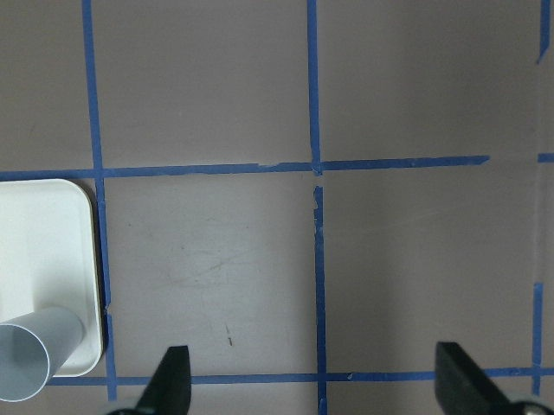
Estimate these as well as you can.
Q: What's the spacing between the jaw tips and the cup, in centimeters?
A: 32.5
